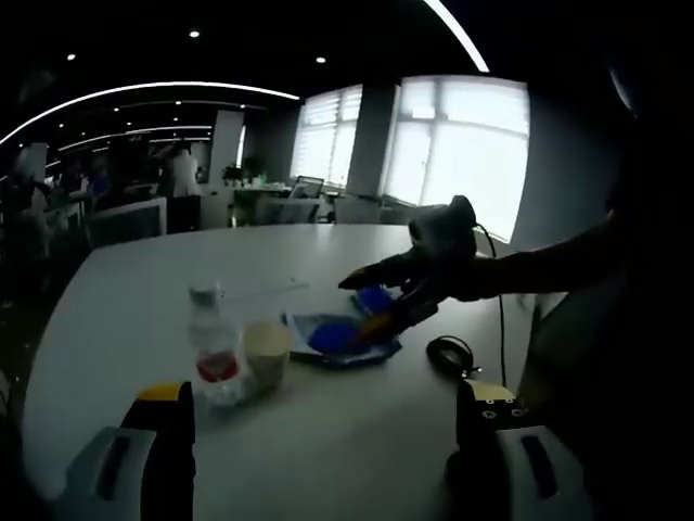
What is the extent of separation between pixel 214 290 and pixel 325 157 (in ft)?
12.845

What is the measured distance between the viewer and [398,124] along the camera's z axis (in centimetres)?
239.5

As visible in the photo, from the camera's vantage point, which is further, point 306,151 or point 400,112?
point 306,151

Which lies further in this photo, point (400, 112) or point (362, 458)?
point (400, 112)

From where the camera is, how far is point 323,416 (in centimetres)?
27.4

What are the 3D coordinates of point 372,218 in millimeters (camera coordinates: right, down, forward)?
(261, -422, 1695)

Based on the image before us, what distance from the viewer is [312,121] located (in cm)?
363.8

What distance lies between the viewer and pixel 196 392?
0.262m

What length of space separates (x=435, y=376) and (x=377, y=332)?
20.9cm

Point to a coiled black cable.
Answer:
(450, 353)

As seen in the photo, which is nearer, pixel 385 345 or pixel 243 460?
pixel 243 460

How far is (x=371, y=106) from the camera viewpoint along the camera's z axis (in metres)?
2.539

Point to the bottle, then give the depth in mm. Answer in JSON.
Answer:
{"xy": [215, 347], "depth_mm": 217}

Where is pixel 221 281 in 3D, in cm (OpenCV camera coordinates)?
(-29.9, 1.9, 53.9)

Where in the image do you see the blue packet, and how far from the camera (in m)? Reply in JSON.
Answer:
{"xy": [342, 334], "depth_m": 0.434}

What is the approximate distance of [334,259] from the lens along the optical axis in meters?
0.741

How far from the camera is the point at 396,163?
102.57 inches

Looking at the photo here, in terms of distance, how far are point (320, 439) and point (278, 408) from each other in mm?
73

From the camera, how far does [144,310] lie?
380 mm

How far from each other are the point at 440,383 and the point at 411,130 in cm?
283.6
